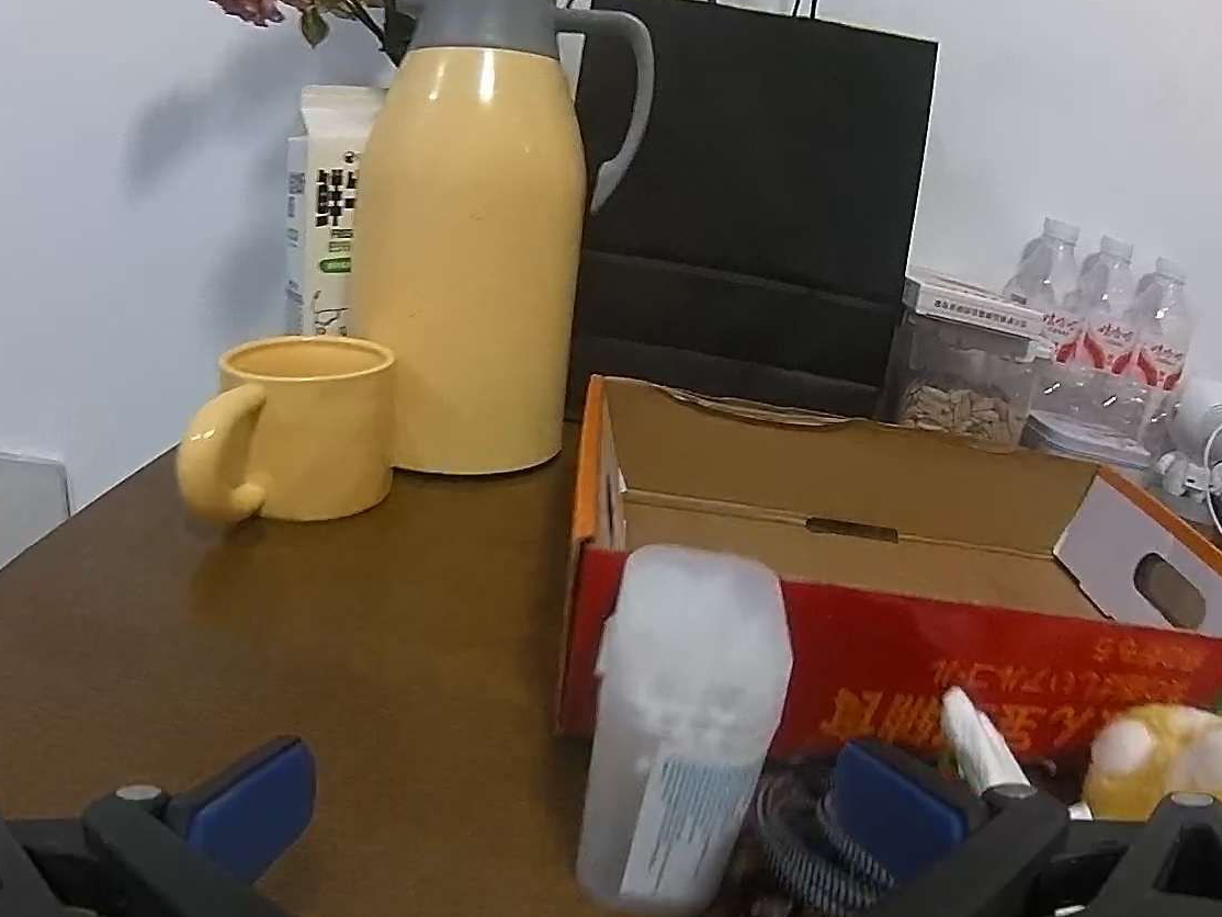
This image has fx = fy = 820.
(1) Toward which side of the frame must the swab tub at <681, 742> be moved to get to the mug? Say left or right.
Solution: left
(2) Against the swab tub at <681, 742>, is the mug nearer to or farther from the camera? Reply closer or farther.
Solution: farther
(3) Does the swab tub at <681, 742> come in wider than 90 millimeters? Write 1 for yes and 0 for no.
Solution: 0
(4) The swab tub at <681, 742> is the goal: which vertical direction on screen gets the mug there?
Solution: down
